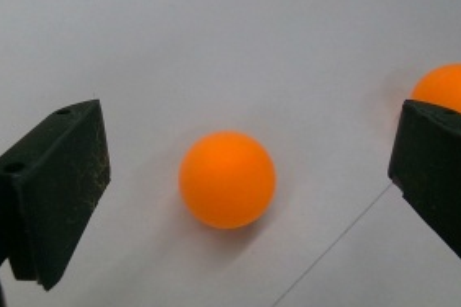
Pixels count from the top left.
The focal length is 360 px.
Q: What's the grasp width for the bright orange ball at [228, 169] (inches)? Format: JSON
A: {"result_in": 1.5}
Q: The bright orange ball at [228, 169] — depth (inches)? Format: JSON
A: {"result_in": 5.2}
